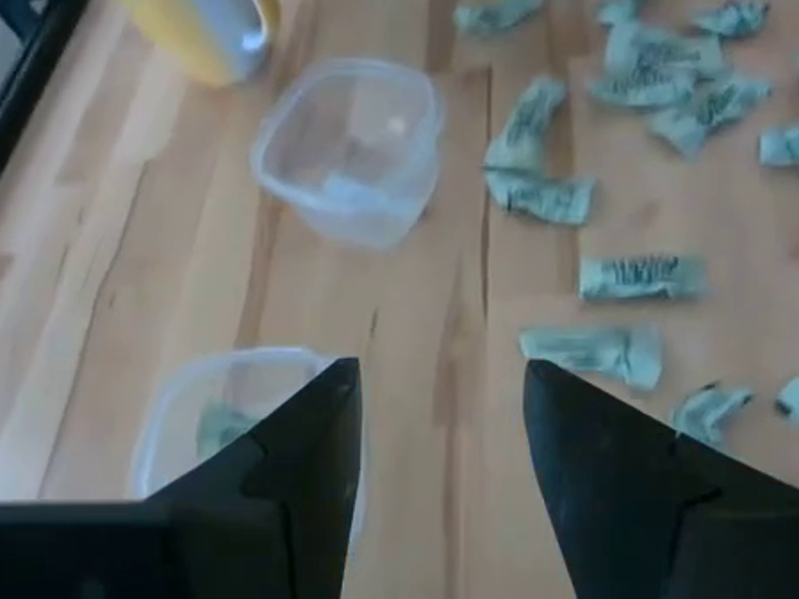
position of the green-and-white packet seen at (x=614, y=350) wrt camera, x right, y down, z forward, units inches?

3.7, 1.1, 9.6

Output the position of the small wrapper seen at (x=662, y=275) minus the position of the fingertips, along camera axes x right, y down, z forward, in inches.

4.2, -0.9, 5.5

